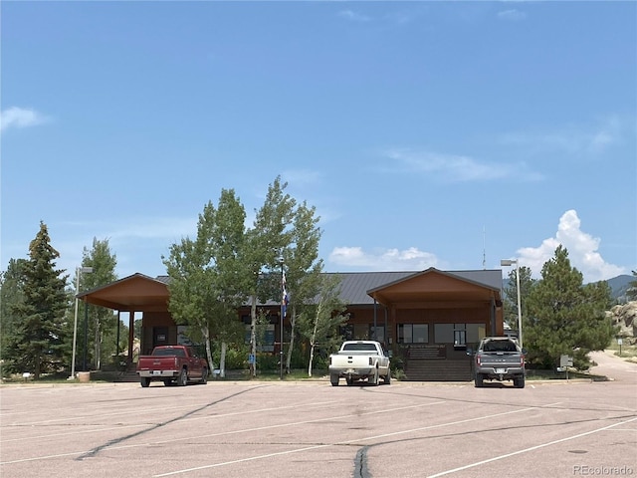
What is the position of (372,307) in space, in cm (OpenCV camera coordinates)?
(359, 451, 4525)

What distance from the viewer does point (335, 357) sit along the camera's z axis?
27.7 metres

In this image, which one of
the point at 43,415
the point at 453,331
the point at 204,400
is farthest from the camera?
the point at 453,331

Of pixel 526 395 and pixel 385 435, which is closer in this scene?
pixel 385 435

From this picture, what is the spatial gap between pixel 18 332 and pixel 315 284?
1942cm

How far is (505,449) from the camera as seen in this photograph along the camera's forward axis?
33.7 ft

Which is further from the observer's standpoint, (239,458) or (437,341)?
(437,341)

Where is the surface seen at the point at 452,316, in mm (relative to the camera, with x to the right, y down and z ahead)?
(8832, 5089, 45156)

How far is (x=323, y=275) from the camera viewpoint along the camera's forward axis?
40156 millimetres

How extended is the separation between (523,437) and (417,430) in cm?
194

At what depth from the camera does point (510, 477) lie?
26.7 ft

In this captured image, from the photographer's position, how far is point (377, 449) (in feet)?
33.9

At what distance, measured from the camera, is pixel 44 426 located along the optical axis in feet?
46.6

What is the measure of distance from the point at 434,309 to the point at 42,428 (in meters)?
34.3

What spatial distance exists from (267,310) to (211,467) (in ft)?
121

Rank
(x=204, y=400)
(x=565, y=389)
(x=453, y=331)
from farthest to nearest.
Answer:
(x=453, y=331)
(x=565, y=389)
(x=204, y=400)

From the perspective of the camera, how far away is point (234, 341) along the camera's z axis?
3791cm

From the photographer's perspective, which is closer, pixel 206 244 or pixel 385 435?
pixel 385 435

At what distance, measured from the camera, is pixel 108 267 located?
49.8m

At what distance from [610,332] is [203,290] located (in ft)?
69.3

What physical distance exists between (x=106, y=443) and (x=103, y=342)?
142 feet

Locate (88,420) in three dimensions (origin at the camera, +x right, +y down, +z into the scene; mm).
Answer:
(-5110, 4029, 15180)

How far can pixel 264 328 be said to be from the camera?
40.3 m
